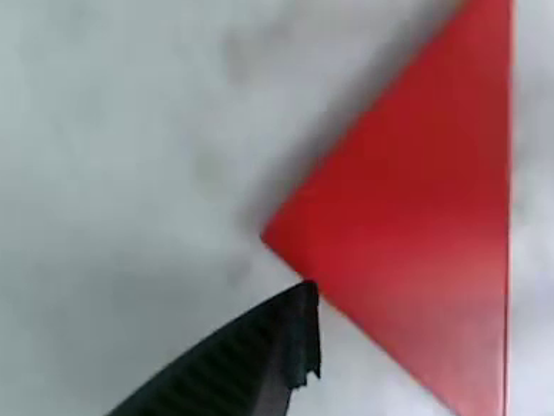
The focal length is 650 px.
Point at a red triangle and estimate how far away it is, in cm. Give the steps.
Pixel: (396, 223)
Opposite edges: (286, 203), (509, 207)
Apparent size = sqrt((509 - 286)^2 + (207 - 203)^2) = 223 px
Real size: about 4.8 cm
Distance = focal length * real size / apparent size = 650 * 4.8 / 223 = 14.0 cm
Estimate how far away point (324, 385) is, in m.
0.160
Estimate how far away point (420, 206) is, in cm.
13.4
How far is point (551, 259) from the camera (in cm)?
14.7
